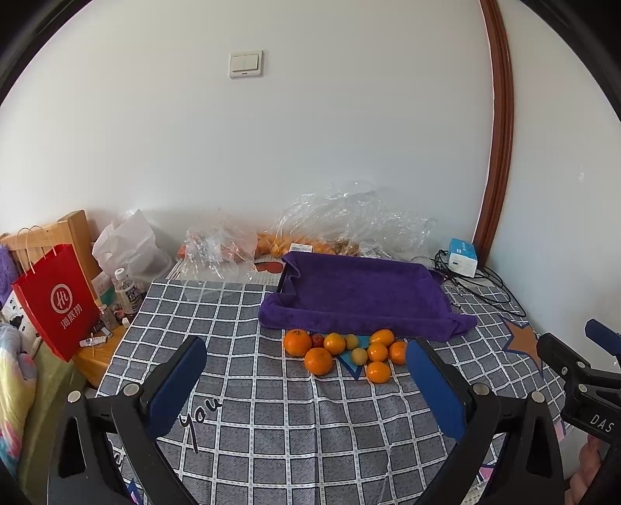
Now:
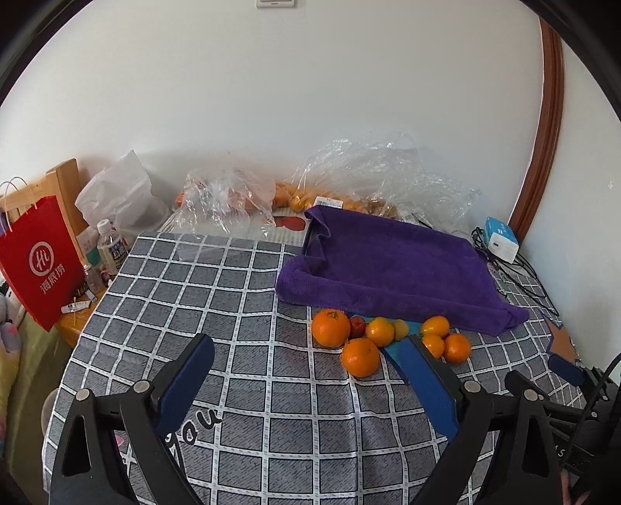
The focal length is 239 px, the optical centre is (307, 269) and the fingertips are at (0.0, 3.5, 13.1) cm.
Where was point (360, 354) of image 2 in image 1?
[315, 358]
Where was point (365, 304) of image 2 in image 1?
[324, 325]
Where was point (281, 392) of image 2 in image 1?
[263, 386]
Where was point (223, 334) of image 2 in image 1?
[222, 351]
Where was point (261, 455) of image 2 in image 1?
[248, 427]
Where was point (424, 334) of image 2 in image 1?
[371, 344]
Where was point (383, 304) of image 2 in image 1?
[339, 324]
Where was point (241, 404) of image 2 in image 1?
[236, 395]
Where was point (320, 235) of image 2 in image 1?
[291, 276]
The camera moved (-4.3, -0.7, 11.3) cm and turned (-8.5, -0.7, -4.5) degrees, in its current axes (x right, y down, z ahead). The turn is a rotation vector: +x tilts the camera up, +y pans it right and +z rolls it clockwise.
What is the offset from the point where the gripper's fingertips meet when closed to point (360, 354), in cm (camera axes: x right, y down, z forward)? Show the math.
In image 1: (315, 358)
Lens distortion: small
With the camera's turn undone = (315, 358) rotated by (8.5, 0.7, 4.5) degrees = (312, 320)
Disparity in x = 312 - 360 = -48 px
Pixels from centre = 312 - 307 = 5 px
Depth = (focal length * move right - pixels from centre * move ahead) / disparity = (239 * (-4.3) - 5 * 11.3) / (-48) = (-1027.7 - 56.5) / (-48) = -1084.2 / (-48) = 22.6 cm
Right of the camera: about 5.4 cm
Down from the camera: about 8.5 cm
From the fingertips = (right, down, depth) - fingertips = (5.4, 8.5, 22.6) - (0.0, 3.5, 13.1) = (5.4, 5.0, 9.5) cm
Between the fingers? no
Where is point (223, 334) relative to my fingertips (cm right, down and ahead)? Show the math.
In image 1: (222, 351)
Lens distortion: too large to triangulate
Depth by eye: about 24.8 cm
Right of the camera: about -9.3 cm
Down from the camera: about 7.2 cm
From the fingertips = (right, down, depth) - fingertips = (-9.3, 7.2, 24.8) - (0.0, 3.5, 13.1) = (-9.3, 3.7, 11.7) cm
Between the fingers? no
